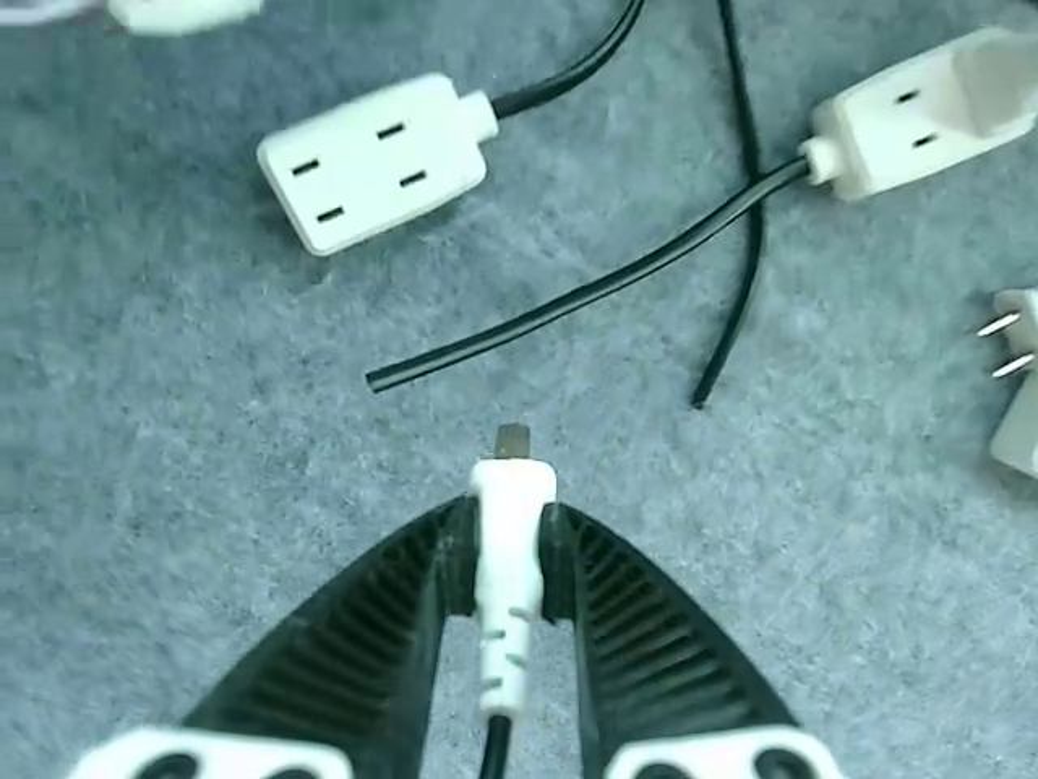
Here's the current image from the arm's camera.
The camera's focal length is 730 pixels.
Query: With the white two-prong plug as the reference, is the white outlet socket down or up on screen?
Result: Up
Query: Would the robot find the white outlet socket narrow enough for its fingers, which open to 1 cm? (yes/no)
Result: No
